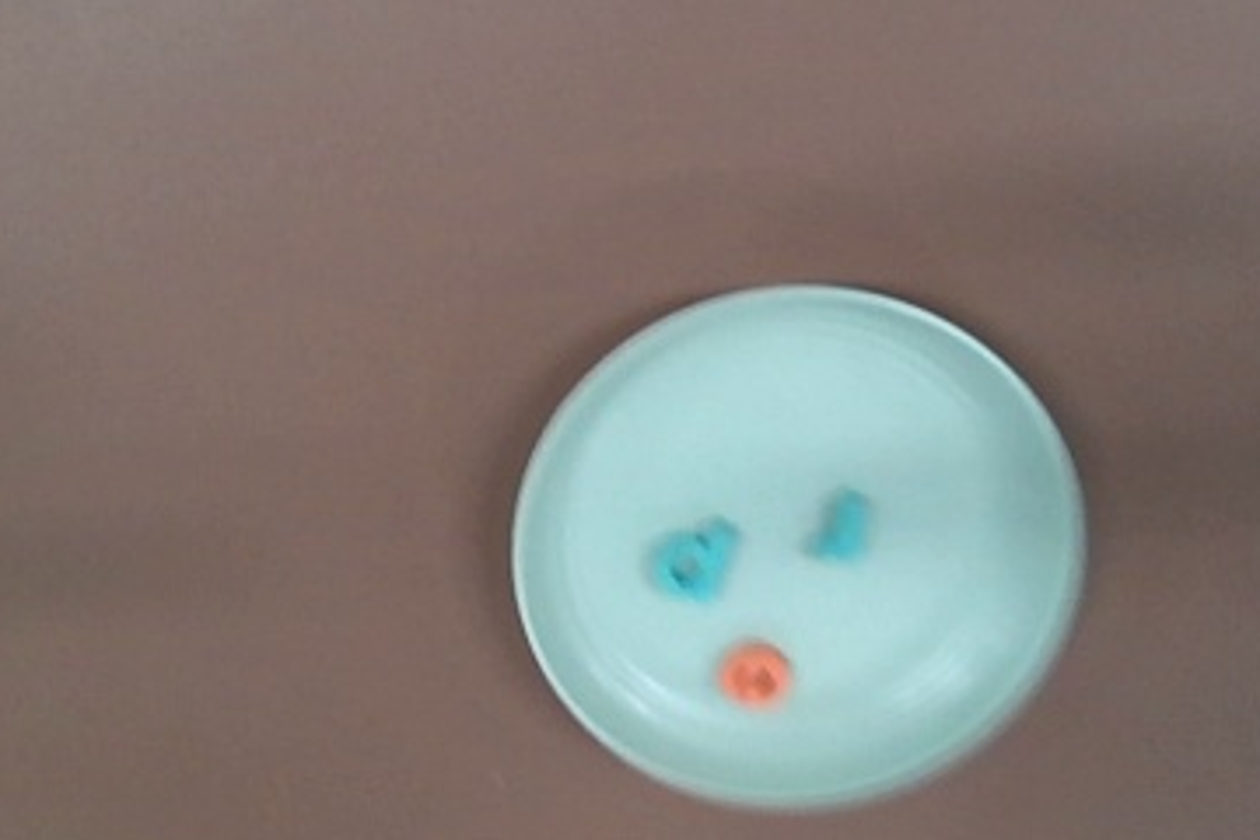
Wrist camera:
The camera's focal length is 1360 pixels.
Prompt: Estimate the pale green plate seen at (778,400)'s real width, not how big it looks in the image.
Response: 199 millimeters

Prompt: depth of the pale green plate seen at (778,400)
Response: 479 millimeters

